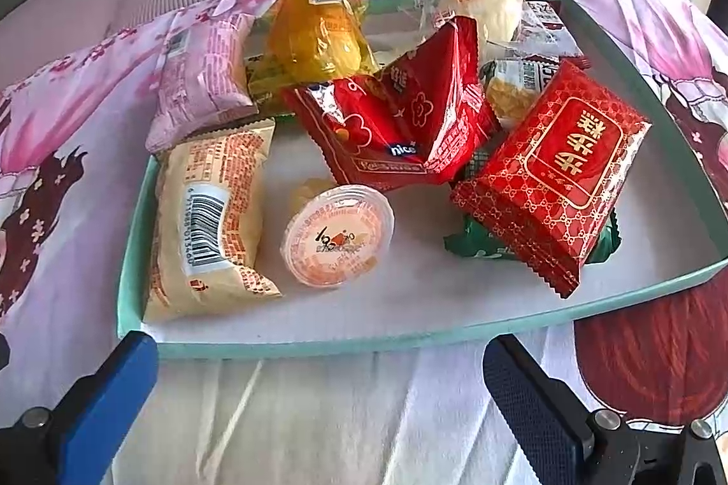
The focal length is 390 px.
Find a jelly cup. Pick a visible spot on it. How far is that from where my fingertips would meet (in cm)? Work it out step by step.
Where the fingertips would meet: at (321, 328), depth ≈ 12.9 cm
Jelly cup: at (339, 232), depth ≈ 15.2 cm
Ahead = object depth − fingertip depth = 15.2 − 12.9 = 2.3 cm
Right of the fingertips ≈ 0.7 cm
Down from the fingertips ≈ -3.2 cm
Straight-line distance = √(ahead² + right² + down²) = √(2.3² + 0.7² + (-3.2)²) = 4.0 cm
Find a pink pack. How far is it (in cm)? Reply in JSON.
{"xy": [201, 77], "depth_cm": 18.4}
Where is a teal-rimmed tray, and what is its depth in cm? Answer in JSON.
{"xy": [328, 347], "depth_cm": 15.3}
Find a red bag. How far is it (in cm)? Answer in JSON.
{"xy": [406, 115], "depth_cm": 13.9}
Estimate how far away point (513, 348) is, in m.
0.092
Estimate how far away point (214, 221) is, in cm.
15.7
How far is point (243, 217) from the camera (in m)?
0.174
